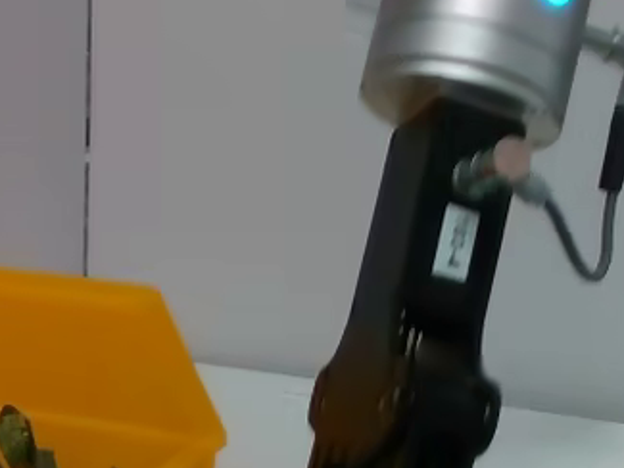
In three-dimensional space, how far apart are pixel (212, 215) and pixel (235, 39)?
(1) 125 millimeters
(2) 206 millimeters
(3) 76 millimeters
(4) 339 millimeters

(1) 125 millimeters

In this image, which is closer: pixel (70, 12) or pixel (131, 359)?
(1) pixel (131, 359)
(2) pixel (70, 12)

(1) pixel (131, 359)

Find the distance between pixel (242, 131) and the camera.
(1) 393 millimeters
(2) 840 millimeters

(2) 840 millimeters

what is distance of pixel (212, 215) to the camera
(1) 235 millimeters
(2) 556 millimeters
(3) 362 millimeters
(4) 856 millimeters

(4) 856 millimeters

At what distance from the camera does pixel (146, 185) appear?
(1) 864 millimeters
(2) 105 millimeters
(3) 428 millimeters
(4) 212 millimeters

(1) 864 millimeters

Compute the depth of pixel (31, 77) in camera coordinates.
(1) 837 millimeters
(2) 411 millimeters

(1) 837 millimeters

